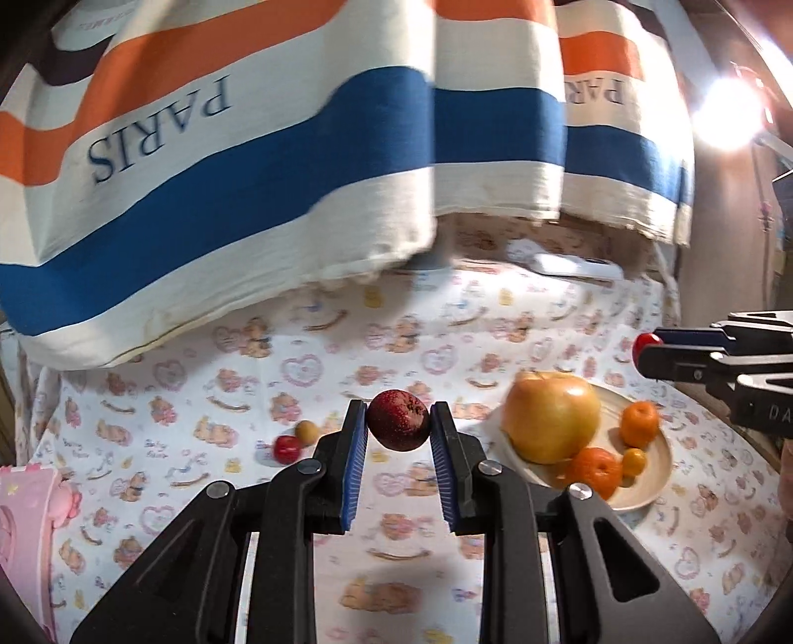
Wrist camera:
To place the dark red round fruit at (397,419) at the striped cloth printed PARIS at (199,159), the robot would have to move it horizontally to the left in the image.
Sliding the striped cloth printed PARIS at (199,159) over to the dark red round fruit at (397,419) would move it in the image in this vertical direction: down.
